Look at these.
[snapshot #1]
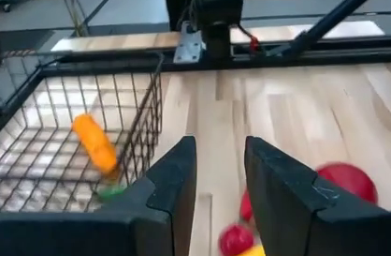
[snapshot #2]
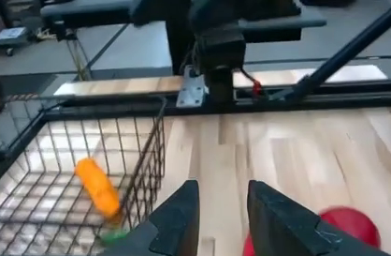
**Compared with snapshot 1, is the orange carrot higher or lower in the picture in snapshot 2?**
lower

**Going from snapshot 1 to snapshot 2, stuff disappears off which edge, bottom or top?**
bottom

